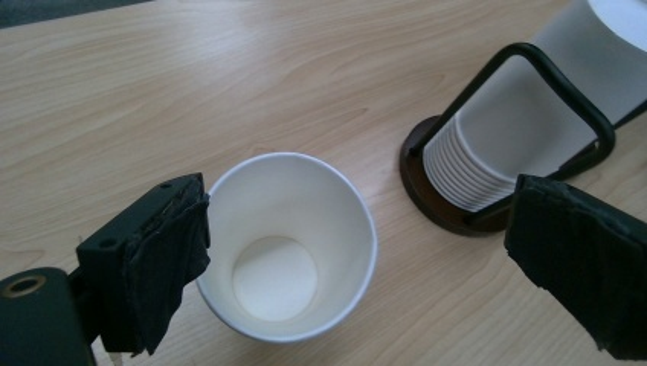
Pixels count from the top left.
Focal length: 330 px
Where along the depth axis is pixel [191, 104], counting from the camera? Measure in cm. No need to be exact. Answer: 26 cm.
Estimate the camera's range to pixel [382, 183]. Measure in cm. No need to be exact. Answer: 26 cm.
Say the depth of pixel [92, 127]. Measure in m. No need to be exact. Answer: 0.24 m.
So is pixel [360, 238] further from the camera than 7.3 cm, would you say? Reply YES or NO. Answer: YES.
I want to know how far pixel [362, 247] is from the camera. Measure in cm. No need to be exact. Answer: 15 cm.
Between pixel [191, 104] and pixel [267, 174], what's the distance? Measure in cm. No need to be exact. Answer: 14 cm.
